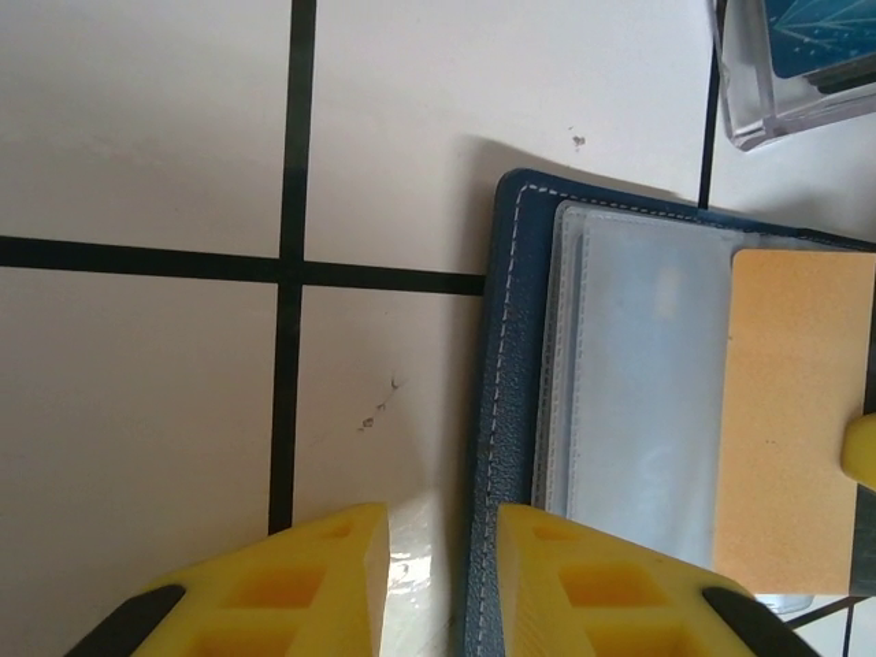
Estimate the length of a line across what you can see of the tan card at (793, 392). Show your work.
Real size ~ 8.6 cm
Endpoints: (778, 593), (805, 251)
Size in pixels = sqrt((805 - 778)**2 + (593 - 251)**2) = 343 px
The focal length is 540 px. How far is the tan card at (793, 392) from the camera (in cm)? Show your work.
Depth = focal length * real size / size in pixels = 540 * 8.6 / 343 = 13.5 cm
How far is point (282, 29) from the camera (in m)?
0.084
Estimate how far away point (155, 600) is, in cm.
6.1
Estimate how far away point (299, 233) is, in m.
0.088
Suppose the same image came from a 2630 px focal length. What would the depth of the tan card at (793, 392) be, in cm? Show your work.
Depth = focal length * real size / size in pixels = 2630 * 8.6 / 343 = 65.9 cm
